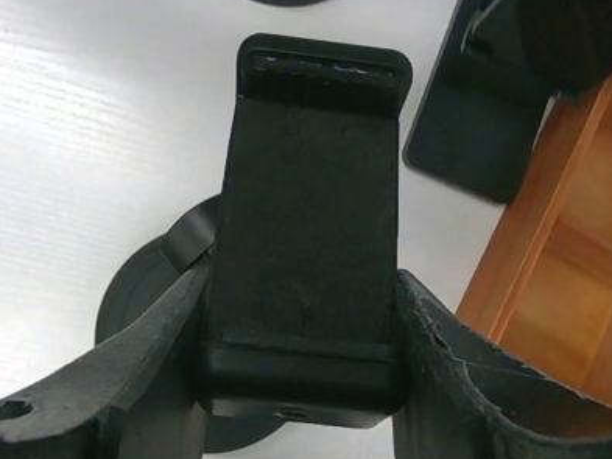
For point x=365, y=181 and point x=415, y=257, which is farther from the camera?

Point x=415, y=257

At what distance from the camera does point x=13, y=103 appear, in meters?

0.339 meters

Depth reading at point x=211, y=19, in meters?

0.360 meters

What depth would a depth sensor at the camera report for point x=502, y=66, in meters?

0.348 meters

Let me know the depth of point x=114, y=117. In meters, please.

0.349 meters

